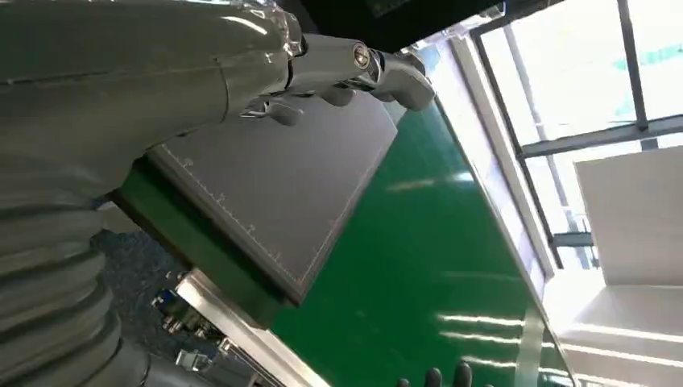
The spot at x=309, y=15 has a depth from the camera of 0.46 metres.
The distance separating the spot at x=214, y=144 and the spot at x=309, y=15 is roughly 0.24 metres.
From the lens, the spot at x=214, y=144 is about 0.34 metres away.
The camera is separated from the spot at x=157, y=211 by 0.32 metres.
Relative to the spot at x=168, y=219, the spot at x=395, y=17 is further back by 0.09 metres.
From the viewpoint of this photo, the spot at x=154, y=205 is 0.32 metres away.
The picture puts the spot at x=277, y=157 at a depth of 0.39 metres.
